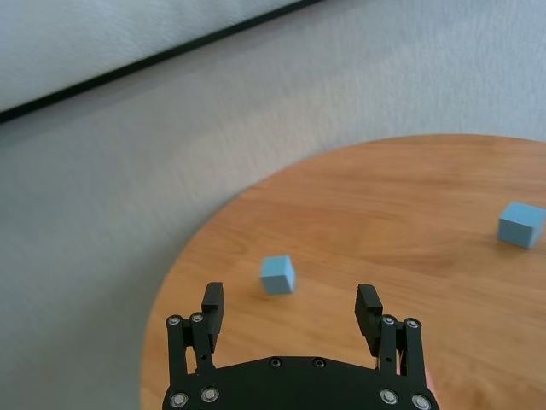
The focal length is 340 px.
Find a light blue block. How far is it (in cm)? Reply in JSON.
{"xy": [277, 275], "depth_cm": 35.9}
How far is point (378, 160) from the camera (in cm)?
54.5
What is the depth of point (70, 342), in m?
0.563
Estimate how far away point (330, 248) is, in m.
0.412
